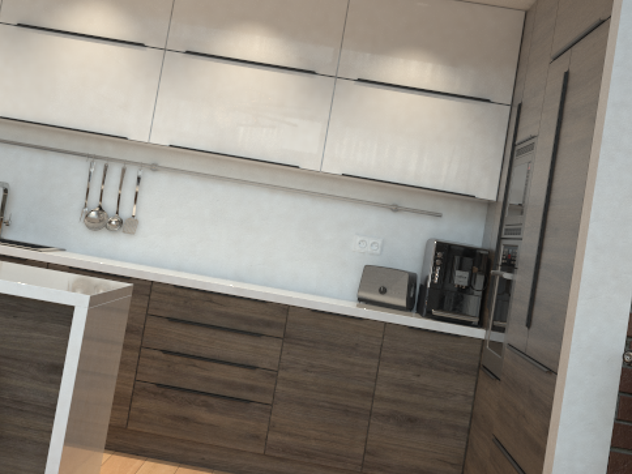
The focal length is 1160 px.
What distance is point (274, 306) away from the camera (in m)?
5.40

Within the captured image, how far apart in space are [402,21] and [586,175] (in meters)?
2.17

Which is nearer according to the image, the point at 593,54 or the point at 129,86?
the point at 593,54

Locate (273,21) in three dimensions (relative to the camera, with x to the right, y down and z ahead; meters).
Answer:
(-0.21, -1.06, 5.66)

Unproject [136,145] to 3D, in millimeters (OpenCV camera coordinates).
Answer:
(-937, -476, 5991)

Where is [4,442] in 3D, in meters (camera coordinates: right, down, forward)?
(-1.02, 0.67, 3.82)

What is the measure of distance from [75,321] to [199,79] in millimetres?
2329

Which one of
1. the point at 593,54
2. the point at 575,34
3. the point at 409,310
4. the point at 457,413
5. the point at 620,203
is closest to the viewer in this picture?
the point at 620,203

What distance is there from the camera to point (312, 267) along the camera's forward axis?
5.98m

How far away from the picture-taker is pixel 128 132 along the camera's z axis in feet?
18.6

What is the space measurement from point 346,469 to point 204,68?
79.7 inches

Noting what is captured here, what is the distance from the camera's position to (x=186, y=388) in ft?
17.7

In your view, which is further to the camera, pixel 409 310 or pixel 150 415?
pixel 409 310

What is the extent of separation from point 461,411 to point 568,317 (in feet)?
5.95

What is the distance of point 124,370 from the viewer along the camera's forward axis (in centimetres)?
541

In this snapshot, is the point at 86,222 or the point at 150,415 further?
the point at 86,222

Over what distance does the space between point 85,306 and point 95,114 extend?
7.44 feet

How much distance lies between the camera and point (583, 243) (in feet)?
11.9

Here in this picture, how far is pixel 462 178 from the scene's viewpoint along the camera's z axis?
5655 millimetres

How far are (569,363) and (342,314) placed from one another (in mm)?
1919

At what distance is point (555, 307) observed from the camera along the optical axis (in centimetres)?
389

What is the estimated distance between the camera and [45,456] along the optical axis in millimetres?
3816

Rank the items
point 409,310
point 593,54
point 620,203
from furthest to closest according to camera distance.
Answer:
point 409,310, point 593,54, point 620,203
